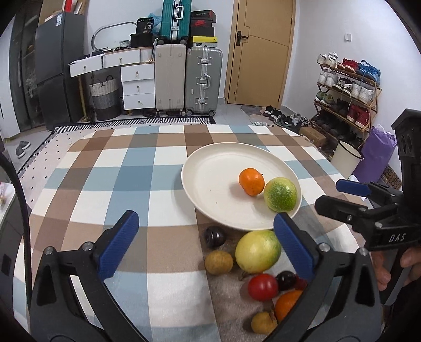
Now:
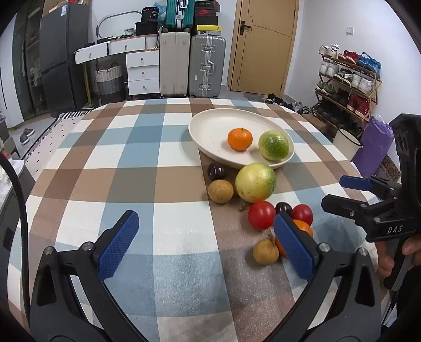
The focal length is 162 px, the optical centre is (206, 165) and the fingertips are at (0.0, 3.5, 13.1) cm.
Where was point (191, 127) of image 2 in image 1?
[184, 175]
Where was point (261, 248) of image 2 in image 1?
[259, 323]
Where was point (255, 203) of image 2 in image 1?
[257, 275]
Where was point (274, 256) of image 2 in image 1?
[272, 327]
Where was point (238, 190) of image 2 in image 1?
[239, 263]
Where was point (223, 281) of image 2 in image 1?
out of view
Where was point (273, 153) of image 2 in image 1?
[279, 206]
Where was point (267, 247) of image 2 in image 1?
[265, 323]
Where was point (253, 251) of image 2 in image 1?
[251, 323]
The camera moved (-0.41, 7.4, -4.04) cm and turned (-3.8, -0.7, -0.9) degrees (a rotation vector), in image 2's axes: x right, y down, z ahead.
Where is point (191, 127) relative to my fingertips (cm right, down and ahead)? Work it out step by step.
Match in image 1: (184, 175)
Lens distortion: small
With the camera's turn undone = (184, 175) rotated by (3.8, 0.7, 0.9) degrees = (186, 164)
Disparity in y = 164 - 127 = 37 px
Pixels from centre = 164 - 165 = -1 px
Depth = (focal length * move down - pixels from centre * move ahead) / disparity = (162 * 7.4 - (-1) * (-4.04)) / 37 = (1198.8 - 4.04) / 37 = 1194.76 / 37 = 32.3 cm
Right of the camera = (x - centre x) * depth / focal length = (191 - 206) * 32.3 / 162 = -3.0 cm
Down from the camera = (y - centre y) * depth / focal length = (127 - 165) * 32.3 / 162 = -7.6 cm
Offset = (right, down, depth) - fingertips = (-3.0, -7.6, 32.3) - (0.0, 3.5, 13.1) = (-3.0, -11.1, 19.2) cm
Between the fingers? no
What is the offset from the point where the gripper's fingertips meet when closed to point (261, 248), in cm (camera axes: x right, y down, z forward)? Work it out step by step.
Match in image 1: (259, 323)
Lens distortion: too large to triangulate
Depth by eye ≈ 15.5 cm
Right of the camera ≈ 6.2 cm
Down from the camera ≈ 9.2 cm
Offset = (right, down, depth) - fingertips = (6.2, 9.2, 15.5) - (0.0, 3.5, 13.1) = (6.2, 5.7, 2.4) cm
Between the fingers? no
